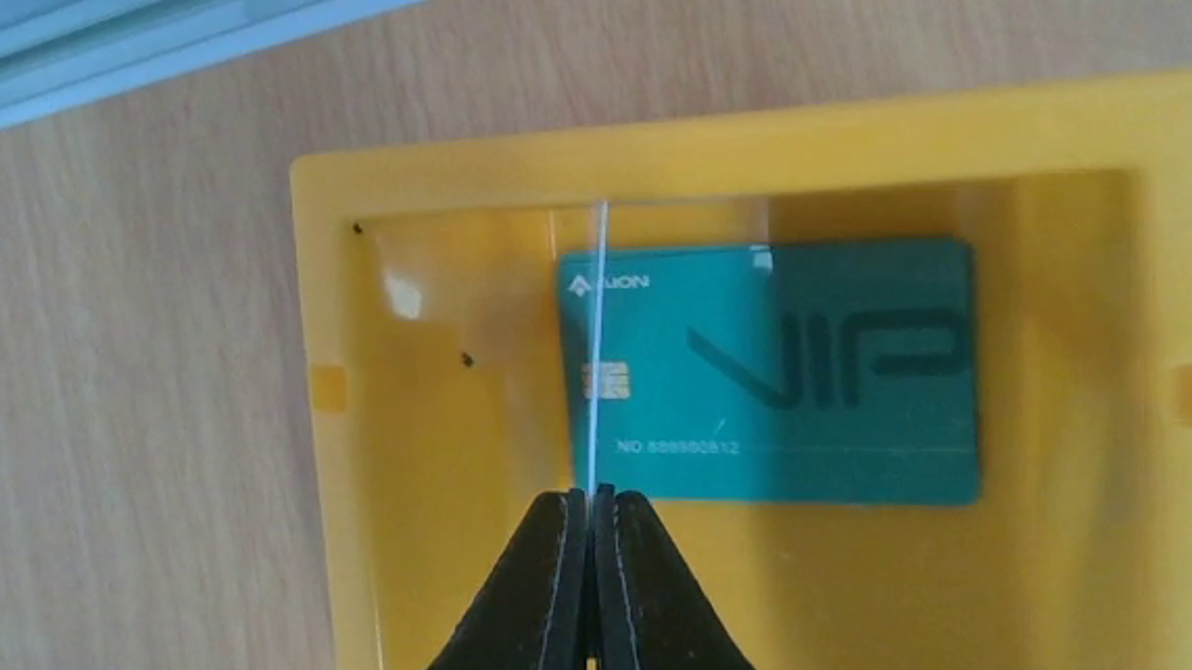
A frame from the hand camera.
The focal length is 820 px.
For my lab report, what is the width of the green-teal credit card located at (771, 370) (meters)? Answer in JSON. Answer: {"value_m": 0.055}
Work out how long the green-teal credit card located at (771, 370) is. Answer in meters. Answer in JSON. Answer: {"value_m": 0.086}
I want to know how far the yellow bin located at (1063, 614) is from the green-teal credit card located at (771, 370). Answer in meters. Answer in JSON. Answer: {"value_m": 0.072}
